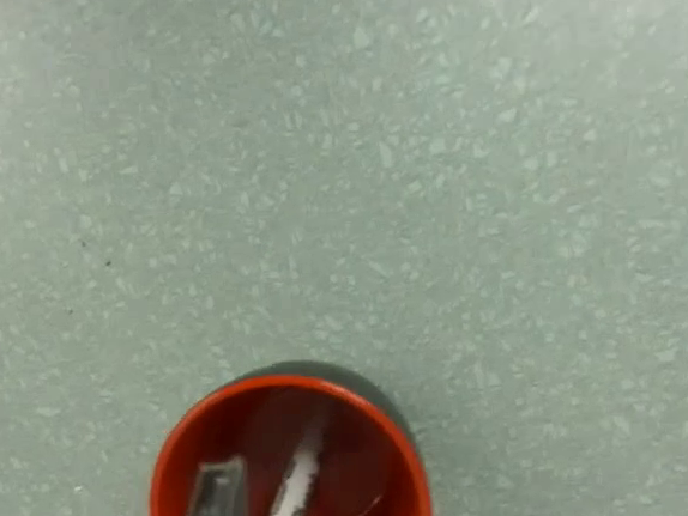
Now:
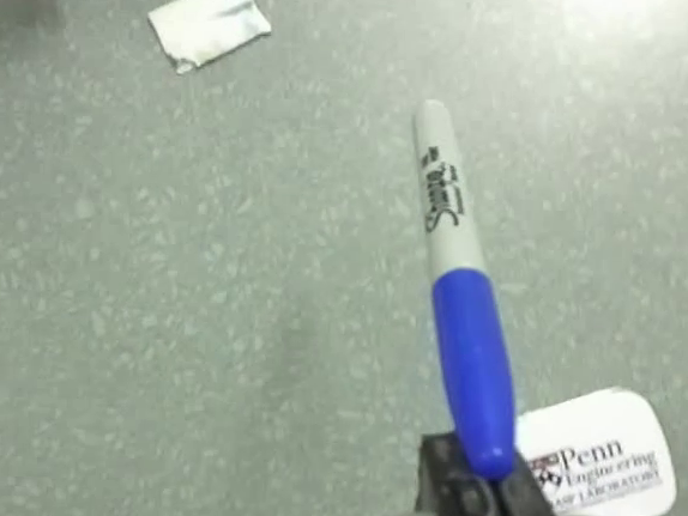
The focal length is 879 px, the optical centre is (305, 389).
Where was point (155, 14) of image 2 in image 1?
out of view
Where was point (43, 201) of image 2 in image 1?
[322, 33]
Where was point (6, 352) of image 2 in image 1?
[297, 192]
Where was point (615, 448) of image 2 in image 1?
out of view
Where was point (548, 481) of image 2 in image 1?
out of view
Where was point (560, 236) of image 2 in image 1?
out of view
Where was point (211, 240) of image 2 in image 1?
[497, 54]
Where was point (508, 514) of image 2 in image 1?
on the gripper
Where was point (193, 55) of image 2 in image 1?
out of view
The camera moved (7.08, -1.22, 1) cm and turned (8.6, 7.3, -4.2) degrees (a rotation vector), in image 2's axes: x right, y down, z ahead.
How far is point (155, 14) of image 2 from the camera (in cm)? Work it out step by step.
Same point in image 1: out of view, so can't triangulate
Estimated depth ≈ 33.3 cm
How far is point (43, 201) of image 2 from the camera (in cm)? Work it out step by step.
Same point in image 1: (322, 33)
Lens distortion: small
Without the rotation = (322, 33) rotated by (-8.6, -7.3, 4.2) degrees = (232, 176)
Parallax in x = 232 - 43 = 189 px
Pixels from centre = 232 - 305 = -73 px
Depth = (focal length · move right - pixels from centre · move ahead) / parallax = (879 · 7.08 - (-73) · 1) / 189 = (6223.32 - (-73)) / 189 = 6296.32 / 189 = 33.3 cm
